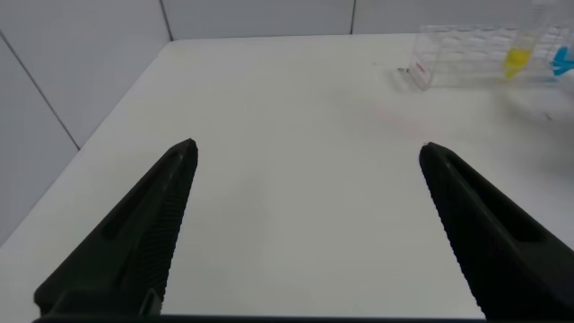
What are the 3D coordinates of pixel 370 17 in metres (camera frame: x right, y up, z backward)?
(0.190, 0.304, -0.612)

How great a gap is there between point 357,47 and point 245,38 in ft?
0.768

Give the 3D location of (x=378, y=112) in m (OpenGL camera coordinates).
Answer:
(0.135, 0.066, -0.400)

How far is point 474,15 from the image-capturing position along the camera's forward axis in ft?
2.038

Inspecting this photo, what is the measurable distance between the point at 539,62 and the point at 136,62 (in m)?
0.646

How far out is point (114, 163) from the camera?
1.102 ft

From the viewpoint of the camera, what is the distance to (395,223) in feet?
0.880

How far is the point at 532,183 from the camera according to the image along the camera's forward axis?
0.298 meters

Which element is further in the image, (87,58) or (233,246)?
(87,58)

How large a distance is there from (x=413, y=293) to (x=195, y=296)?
0.556 feet

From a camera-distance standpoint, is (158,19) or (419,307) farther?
(158,19)

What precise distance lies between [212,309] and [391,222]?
172mm

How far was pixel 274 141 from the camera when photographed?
360 millimetres

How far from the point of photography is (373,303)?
0.218m

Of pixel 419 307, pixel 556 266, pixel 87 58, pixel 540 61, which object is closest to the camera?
pixel 556 266

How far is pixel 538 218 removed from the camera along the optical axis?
268 millimetres

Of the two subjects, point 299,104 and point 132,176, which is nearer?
point 132,176

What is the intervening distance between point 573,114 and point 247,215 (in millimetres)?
450

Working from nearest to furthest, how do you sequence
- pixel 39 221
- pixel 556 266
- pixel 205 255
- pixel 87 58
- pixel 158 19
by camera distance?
pixel 556 266, pixel 205 255, pixel 39 221, pixel 87 58, pixel 158 19

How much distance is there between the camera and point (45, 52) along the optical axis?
0.302 metres

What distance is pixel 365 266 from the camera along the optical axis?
24.0cm

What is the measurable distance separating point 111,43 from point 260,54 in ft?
0.813

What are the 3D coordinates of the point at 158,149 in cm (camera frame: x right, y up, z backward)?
(-15.1, 1.4, -35.4)
